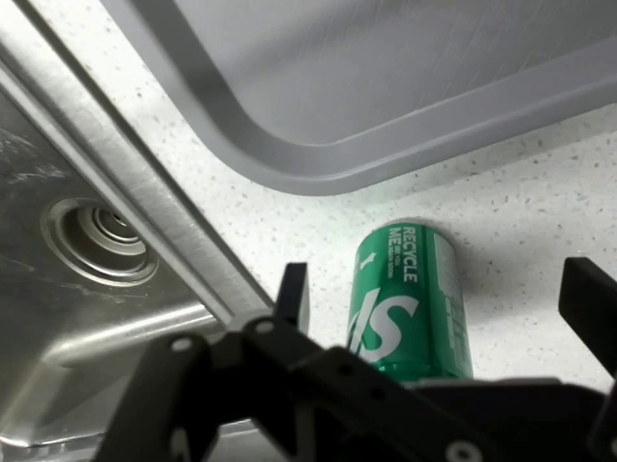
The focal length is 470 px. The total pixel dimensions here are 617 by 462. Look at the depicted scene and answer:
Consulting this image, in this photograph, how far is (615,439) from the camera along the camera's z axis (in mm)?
67

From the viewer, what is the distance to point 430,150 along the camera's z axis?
0.671 ft

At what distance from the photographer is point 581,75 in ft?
0.586

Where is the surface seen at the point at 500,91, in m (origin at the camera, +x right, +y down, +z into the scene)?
(0.082, -0.060, 0.193)

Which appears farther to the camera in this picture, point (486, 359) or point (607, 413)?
point (486, 359)

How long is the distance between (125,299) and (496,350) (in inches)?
15.67

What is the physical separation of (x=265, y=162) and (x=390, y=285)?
0.270 ft

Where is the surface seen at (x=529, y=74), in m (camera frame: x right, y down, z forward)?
(0.093, -0.066, 0.189)

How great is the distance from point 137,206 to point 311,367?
0.212m

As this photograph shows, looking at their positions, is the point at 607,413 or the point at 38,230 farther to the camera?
the point at 38,230

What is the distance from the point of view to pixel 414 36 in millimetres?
189

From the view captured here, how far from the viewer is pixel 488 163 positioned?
22.3 centimetres

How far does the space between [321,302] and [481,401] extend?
0.714 feet

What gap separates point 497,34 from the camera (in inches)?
7.21

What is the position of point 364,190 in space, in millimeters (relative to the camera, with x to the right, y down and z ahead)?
(29, -21, 244)

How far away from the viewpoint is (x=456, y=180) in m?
0.231

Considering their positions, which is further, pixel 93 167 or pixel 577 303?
pixel 93 167

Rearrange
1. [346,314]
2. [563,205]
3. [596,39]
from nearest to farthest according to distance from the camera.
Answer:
[596,39] < [563,205] < [346,314]

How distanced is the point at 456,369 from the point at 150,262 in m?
0.398

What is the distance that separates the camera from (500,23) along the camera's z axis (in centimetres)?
18.0

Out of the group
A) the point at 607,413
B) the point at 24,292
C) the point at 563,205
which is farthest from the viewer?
the point at 24,292

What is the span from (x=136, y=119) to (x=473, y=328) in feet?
0.764

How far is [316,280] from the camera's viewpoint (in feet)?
0.955
